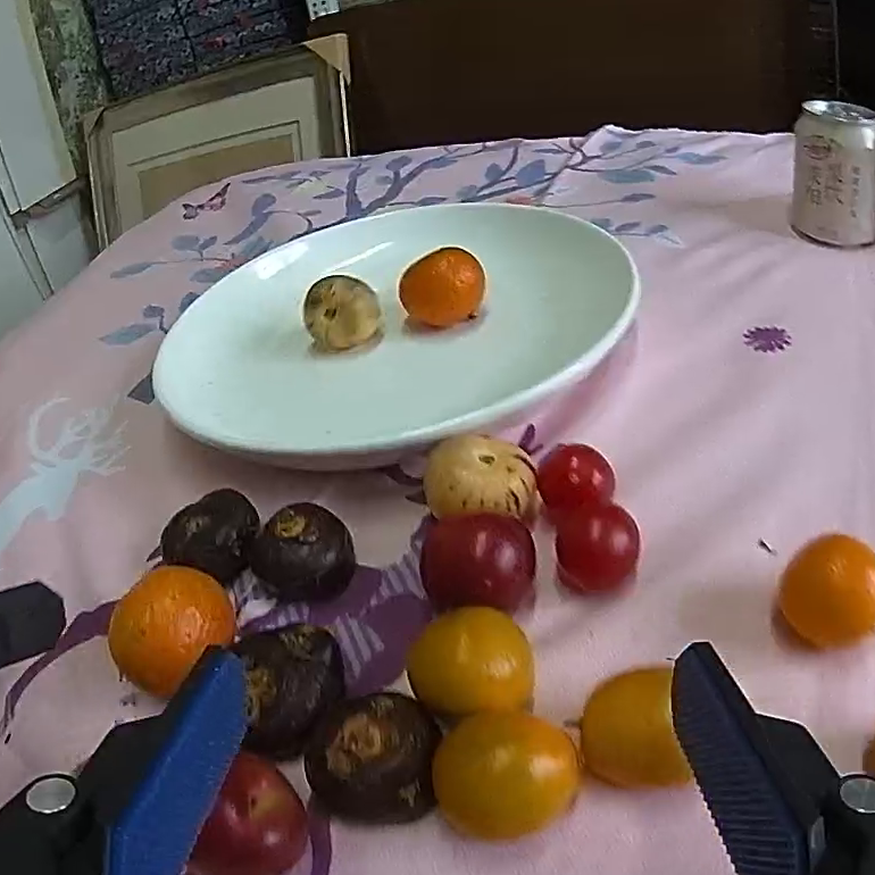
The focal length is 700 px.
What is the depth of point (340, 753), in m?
0.186
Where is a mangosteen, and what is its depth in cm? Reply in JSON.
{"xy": [373, 747], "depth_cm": 18.6}
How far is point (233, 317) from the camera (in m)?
0.403
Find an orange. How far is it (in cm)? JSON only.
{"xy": [176, 613], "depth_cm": 21.0}
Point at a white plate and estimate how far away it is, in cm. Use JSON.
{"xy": [240, 372], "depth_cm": 37.3}
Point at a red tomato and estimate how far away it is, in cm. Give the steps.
Pixel: (600, 541)
Endpoints: (596, 506), (599, 591)
Size in pixels = √((599 - 596)² + (591 - 506)²) = 85 px
Physical size ≈ 2.9 cm
Distance = focal length · physical size / size in pixels = 700 · 2.9 / 85 = 23.9 cm
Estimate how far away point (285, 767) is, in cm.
20.5
